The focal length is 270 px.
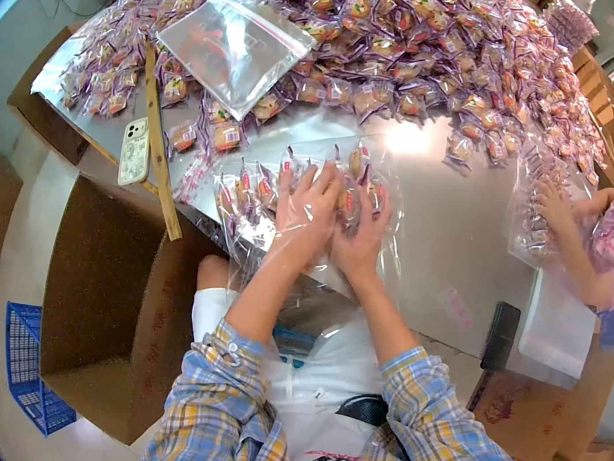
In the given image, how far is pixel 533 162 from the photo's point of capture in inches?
22.13

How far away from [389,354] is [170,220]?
439mm

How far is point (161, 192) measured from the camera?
1.540ft

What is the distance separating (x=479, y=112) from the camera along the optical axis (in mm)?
554

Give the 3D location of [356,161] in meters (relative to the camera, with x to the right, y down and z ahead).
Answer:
(0.087, -0.125, 0.473)

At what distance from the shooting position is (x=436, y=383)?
295mm

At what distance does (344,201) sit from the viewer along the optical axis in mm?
446

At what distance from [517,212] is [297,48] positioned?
26.10 inches

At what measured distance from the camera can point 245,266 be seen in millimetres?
427

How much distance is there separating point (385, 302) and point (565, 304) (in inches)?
21.89

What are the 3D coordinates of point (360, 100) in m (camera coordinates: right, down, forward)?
(0.109, -0.284, 0.538)

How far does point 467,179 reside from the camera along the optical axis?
0.566m

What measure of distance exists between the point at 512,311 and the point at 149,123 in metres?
0.933

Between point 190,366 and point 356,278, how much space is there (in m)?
0.281

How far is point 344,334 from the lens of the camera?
565mm

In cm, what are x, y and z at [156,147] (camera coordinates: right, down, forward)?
(-32.2, -16.9, 48.7)

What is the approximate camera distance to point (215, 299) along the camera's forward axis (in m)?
0.504
